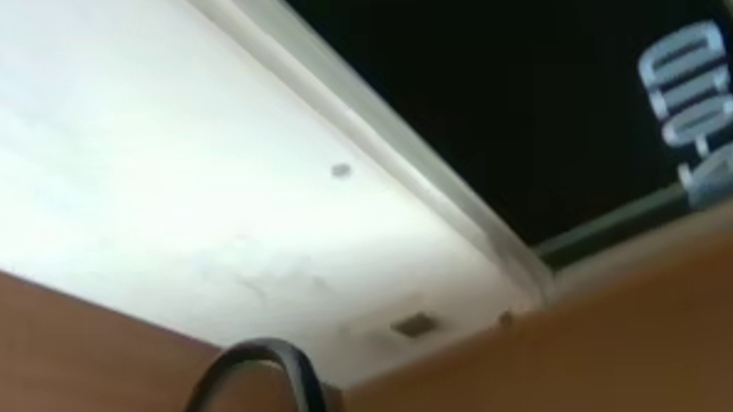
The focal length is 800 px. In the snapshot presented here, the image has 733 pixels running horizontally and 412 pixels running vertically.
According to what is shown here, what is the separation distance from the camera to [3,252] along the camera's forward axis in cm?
75.7

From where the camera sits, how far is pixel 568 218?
1107 millimetres

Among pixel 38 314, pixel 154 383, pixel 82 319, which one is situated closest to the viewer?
pixel 38 314

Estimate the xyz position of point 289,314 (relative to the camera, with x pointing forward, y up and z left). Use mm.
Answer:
(1028, -140, 99)

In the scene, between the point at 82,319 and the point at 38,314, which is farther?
the point at 82,319

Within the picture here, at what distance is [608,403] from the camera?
3.674 ft

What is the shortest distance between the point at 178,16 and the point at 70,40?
0.253ft

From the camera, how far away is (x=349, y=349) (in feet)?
3.864

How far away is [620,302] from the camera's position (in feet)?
3.826

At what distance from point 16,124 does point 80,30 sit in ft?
0.366

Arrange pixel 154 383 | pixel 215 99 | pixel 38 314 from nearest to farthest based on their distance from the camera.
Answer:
pixel 215 99
pixel 38 314
pixel 154 383

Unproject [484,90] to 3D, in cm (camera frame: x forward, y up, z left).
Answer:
(82.2, 11.7, -12.0)

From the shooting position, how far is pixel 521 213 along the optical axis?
106.1 centimetres

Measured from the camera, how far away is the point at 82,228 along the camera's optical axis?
751 mm

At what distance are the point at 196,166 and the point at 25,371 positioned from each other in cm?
26.4

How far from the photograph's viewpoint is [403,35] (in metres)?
0.727

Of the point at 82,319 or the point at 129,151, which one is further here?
the point at 82,319

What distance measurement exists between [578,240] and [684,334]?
0.194 m

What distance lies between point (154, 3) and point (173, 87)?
0.086 metres

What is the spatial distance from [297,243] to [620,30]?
1.299ft

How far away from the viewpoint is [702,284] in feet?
3.677

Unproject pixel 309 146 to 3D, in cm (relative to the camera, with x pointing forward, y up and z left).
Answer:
(73.0, 5.3, 5.1)

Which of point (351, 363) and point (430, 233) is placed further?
point (351, 363)
